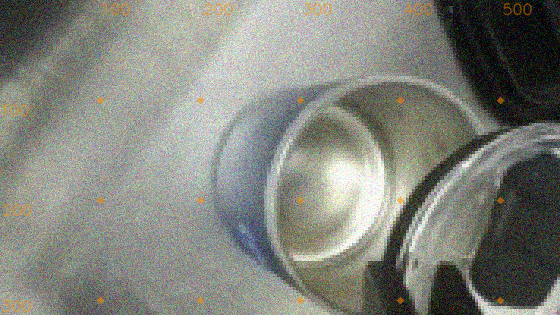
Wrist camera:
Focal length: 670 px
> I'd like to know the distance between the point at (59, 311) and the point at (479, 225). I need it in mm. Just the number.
204
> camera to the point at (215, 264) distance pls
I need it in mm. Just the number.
331
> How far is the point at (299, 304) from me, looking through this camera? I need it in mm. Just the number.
345
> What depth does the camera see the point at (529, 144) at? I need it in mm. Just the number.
192
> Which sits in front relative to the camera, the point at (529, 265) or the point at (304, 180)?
point at (529, 265)
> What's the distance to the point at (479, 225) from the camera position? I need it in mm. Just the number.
197
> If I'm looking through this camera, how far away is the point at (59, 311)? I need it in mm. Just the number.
310
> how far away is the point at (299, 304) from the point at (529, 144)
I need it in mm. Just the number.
184
